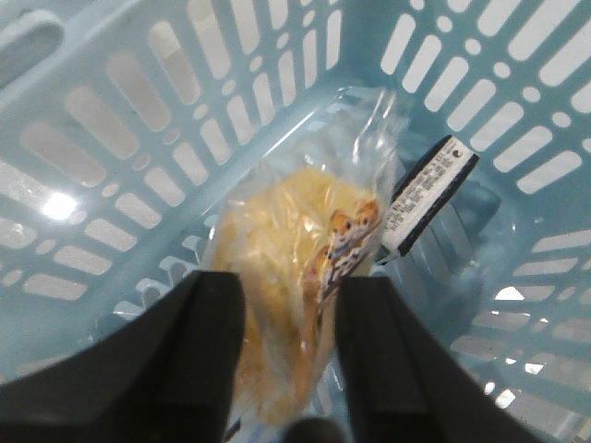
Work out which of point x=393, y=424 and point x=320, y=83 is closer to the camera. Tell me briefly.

Going with point x=393, y=424.

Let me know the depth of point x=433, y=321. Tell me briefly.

28.2cm, roughly.

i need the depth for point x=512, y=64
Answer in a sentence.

The depth is 22.5cm.

